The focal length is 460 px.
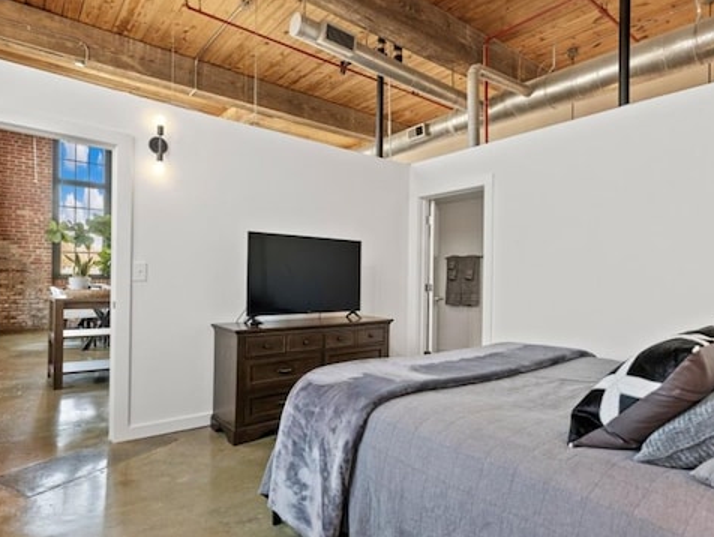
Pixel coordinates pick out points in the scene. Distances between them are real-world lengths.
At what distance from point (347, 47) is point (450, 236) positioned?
124 inches

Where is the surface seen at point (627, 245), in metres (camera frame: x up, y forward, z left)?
(0.15, 2.99, -1.79)

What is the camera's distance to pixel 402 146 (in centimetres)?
563

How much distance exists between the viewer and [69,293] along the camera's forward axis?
4.90 m

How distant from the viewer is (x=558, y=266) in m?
3.38

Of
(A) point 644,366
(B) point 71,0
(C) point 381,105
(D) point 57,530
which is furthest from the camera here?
(C) point 381,105

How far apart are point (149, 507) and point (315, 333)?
62.6 inches

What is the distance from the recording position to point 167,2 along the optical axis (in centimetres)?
374

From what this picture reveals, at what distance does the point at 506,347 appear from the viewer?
274cm

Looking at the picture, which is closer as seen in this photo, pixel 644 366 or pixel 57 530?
pixel 644 366

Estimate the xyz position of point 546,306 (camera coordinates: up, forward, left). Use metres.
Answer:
(-0.29, 3.46, -1.45)

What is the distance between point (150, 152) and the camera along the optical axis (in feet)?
10.9

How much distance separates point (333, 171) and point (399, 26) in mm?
1342

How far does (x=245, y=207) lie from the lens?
374 centimetres

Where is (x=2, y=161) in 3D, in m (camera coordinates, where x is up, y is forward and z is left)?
(1.77, 7.95, 5.85)

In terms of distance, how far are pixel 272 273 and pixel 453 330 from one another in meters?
2.97

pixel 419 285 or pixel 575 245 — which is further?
pixel 419 285

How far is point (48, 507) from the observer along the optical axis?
228 cm

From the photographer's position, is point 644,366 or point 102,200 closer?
point 644,366

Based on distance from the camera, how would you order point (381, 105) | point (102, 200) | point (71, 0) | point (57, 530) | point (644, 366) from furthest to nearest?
point (102, 200) → point (381, 105) → point (71, 0) → point (57, 530) → point (644, 366)

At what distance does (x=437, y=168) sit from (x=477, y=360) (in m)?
2.65

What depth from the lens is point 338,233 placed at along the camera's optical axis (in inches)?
168

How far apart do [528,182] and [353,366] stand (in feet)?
7.60
